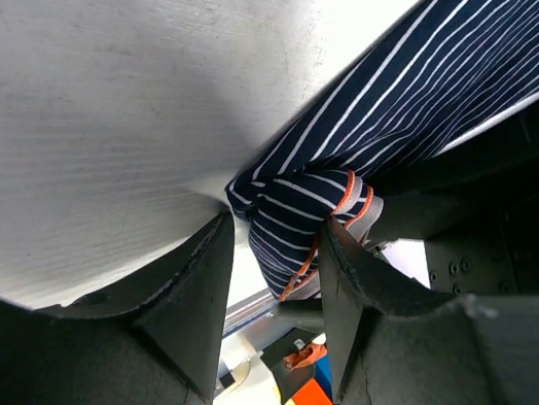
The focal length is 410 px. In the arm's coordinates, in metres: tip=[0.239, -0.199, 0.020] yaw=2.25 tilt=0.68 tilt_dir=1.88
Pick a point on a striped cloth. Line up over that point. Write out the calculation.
Striped cloth: at (530, 8)
Going straight down, the gripper lands at: (275, 219)
Offset right in the picture ≈ 0.112 m
Offset up in the picture ≈ 0.038 m
Picture right, in the arm's axes = (cos(yaw), sin(yaw)) = (cos(2.25), sin(2.25)) = (-0.628, 0.778)
Picture up, in the arm's axes = (-sin(yaw), cos(yaw)) = (-0.778, -0.628)
Move = offset right × picture right + offset up × picture up = 0.112 × (-0.628, 0.778) + 0.038 × (-0.778, -0.628) = (-0.100, 0.063) m
New position = tip + move = (0.239, -0.199) + (-0.100, 0.063) = (0.139, -0.136) m
Distance to move = √((-0.100)² + 0.063²) = 0.118 m
Lined up before moving (within 0.02 m)? 0.118 ≥ 0.02, so no
